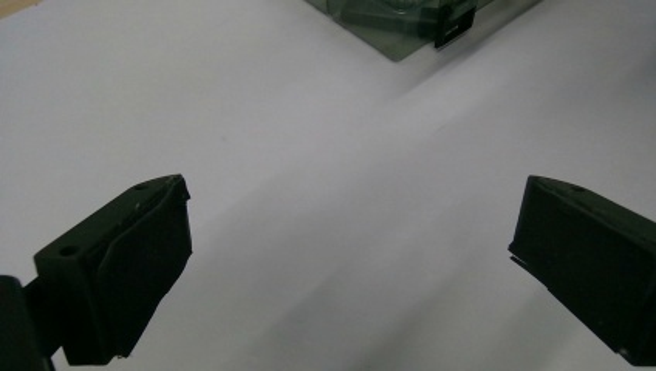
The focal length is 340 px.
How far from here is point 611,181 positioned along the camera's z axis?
0.476 ft

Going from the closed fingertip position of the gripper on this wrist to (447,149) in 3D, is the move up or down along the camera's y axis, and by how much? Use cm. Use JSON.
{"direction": "up", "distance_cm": 2.0}

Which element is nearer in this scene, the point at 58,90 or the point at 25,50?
the point at 58,90

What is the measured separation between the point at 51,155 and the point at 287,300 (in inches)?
6.25

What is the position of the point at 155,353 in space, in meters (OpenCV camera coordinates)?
(-0.066, 0.064, 0.128)

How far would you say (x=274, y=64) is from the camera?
20.5cm

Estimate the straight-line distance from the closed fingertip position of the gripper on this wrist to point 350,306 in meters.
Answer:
0.048

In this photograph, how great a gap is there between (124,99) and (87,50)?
67 millimetres

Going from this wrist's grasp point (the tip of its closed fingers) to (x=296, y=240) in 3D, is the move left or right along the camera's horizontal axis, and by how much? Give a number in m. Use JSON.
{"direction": "left", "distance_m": 0.024}

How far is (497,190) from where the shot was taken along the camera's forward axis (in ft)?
0.486

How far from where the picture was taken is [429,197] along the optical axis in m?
0.150

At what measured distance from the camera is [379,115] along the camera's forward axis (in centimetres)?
17.6

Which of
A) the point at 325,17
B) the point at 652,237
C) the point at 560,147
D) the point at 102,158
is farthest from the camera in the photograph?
the point at 325,17

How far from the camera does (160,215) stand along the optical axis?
0.077m

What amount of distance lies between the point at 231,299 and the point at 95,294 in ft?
0.265

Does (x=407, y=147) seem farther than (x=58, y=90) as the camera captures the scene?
No

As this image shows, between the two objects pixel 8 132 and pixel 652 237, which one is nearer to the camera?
pixel 652 237

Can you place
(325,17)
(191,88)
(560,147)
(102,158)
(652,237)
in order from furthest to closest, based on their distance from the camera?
(325,17)
(191,88)
(102,158)
(560,147)
(652,237)

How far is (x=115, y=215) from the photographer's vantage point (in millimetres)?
69

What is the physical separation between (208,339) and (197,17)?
0.215 m

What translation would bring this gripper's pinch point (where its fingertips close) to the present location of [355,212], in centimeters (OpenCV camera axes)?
(0.2, 1.0, 3.8)

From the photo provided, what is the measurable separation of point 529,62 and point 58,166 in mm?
265

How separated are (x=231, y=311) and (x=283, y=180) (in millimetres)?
62

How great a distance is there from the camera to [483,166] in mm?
155

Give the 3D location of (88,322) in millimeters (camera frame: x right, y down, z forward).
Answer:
(-43, 25, 60)

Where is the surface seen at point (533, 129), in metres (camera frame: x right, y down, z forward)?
(0.100, -0.028, 0.163)

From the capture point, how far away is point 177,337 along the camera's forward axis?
0.130 m
